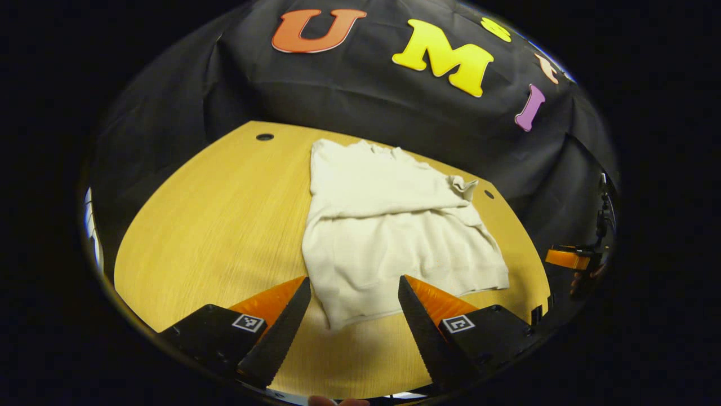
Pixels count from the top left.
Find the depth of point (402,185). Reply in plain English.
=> The z-distance from the camera to point (402,185) is 0.360 metres.
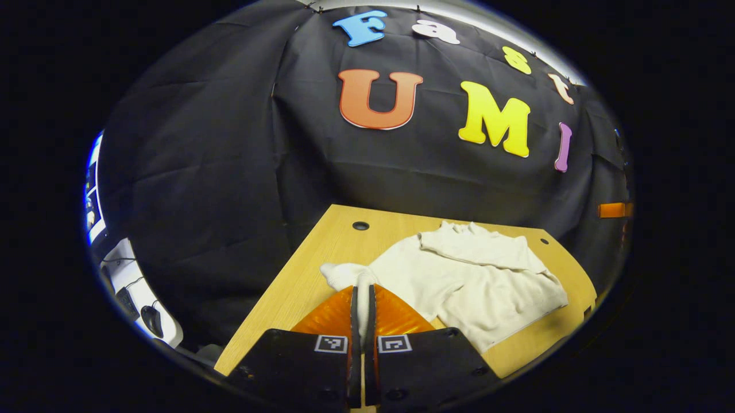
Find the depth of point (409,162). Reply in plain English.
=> The z-distance from the camera to point (409,162) is 0.609 metres.
